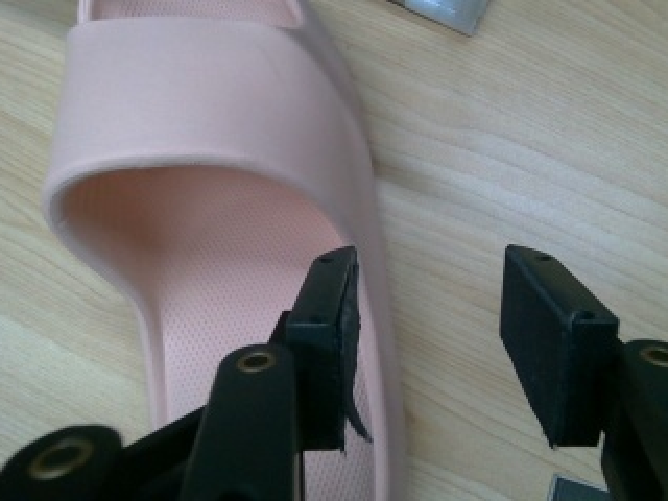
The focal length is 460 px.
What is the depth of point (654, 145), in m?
0.207
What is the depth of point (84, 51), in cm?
14.2
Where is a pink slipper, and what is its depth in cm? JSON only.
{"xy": [207, 186], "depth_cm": 18.2}
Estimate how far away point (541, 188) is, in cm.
20.3
